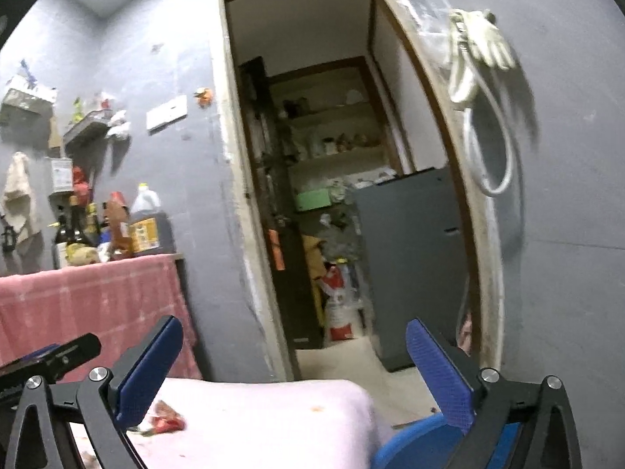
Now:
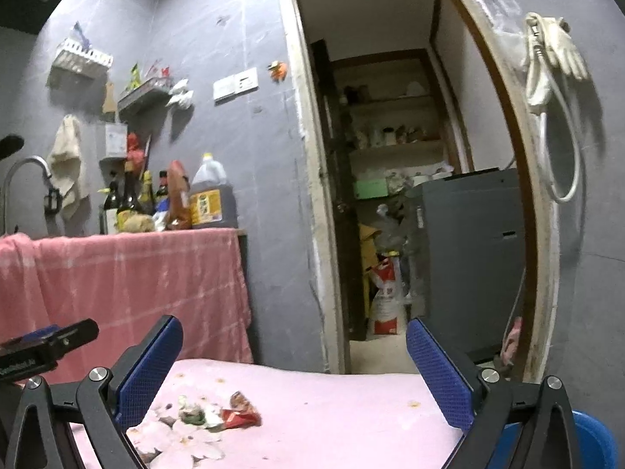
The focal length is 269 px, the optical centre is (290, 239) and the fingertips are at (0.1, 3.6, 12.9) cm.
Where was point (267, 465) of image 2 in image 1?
[185, 464]
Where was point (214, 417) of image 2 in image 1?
[146, 423]
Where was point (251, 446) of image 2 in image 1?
[175, 448]
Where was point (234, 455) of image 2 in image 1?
[159, 454]
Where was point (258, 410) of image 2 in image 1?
[182, 416]
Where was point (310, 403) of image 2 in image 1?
[230, 409]
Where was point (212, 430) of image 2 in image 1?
[144, 435]
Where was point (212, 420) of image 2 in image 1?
[144, 426]
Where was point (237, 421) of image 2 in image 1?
[165, 427]
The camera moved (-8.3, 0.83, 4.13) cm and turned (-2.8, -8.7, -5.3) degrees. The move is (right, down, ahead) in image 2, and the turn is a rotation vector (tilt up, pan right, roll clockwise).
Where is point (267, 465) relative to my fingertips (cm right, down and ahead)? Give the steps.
Same point in image 1: (185, 464)
Lens distortion: too large to triangulate
Estimated depth ≈ 18.3 cm
Right of the camera ≈ -2.1 cm
Down from the camera ≈ 21.1 cm
From the fingertips = (right, down, depth) − fingertips = (-2.1, 21.1, 18.3) − (0.1, 3.6, 12.9) = (-2.2, 17.5, 5.4) cm
Between the fingers? no
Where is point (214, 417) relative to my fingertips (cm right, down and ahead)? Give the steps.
Same point in image 1: (146, 423)
Lens distortion: too large to triangulate
Estimated depth ≈ 25.1 cm
Right of the camera ≈ -8.8 cm
Down from the camera ≈ 20.6 cm
From the fingertips = (right, down, depth) − fingertips = (-8.8, 20.6, 25.1) − (0.1, 3.6, 12.9) = (-8.9, 17.0, 12.2) cm
Between the fingers? no
